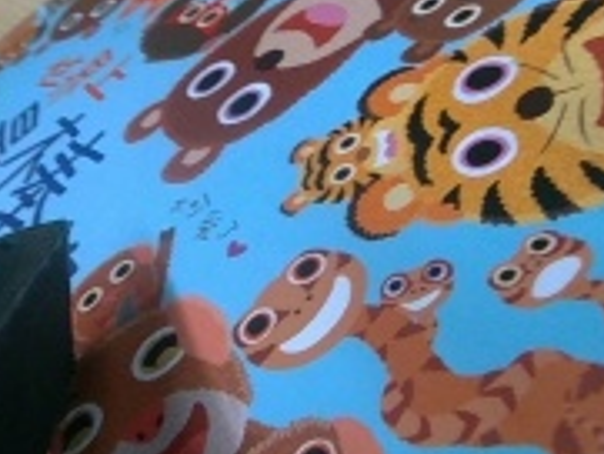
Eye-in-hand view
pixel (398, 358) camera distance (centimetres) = 8
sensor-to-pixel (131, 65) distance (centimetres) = 19
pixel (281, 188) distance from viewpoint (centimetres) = 11
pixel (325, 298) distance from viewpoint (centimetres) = 9
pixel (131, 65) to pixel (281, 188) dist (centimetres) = 10
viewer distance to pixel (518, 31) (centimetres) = 10
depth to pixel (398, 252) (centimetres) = 9
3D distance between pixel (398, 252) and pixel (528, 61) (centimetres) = 3
